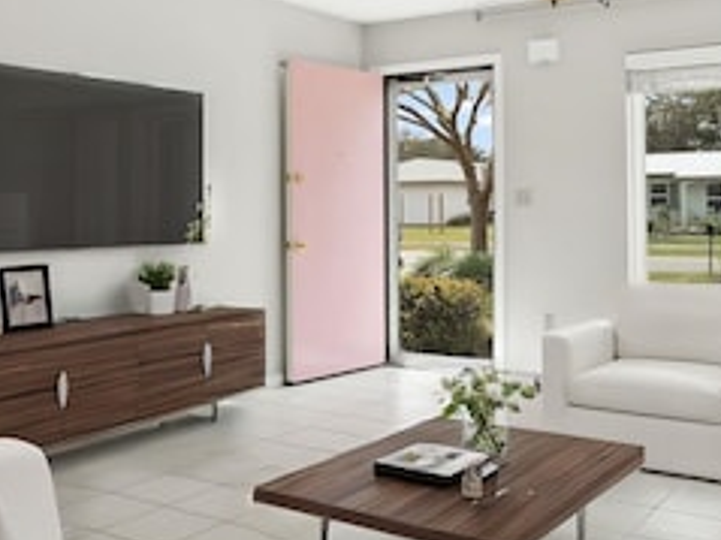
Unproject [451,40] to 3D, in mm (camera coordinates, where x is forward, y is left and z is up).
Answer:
(6474, -642, 1614)

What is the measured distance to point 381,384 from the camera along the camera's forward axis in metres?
6.19

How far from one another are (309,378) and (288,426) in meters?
1.15

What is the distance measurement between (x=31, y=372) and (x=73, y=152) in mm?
1245

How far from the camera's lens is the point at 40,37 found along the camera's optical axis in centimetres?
471

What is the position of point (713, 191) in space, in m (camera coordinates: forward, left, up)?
(5.66, -2.17, 0.49)

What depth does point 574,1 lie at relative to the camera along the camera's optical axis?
233 inches

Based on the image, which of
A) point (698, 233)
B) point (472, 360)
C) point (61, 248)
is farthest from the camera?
point (472, 360)

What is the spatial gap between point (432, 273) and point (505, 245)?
1.10 m

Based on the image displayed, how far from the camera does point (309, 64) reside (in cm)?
616

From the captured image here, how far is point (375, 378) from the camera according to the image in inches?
252

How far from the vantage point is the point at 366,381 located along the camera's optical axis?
6305mm

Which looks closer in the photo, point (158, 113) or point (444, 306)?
point (158, 113)

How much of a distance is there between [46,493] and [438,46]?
16.4 feet

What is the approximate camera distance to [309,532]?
3.50 meters

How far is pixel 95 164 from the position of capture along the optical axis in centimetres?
496

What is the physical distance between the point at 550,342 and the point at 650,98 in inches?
87.1

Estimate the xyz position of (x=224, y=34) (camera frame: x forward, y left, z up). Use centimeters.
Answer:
(576, 83, 146)

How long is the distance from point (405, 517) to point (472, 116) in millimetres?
4799

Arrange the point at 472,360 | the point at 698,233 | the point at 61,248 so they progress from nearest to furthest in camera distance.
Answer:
1. the point at 61,248
2. the point at 698,233
3. the point at 472,360

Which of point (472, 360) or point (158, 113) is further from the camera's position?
point (472, 360)

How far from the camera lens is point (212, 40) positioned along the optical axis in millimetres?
5680

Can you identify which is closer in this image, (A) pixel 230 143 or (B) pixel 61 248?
(B) pixel 61 248
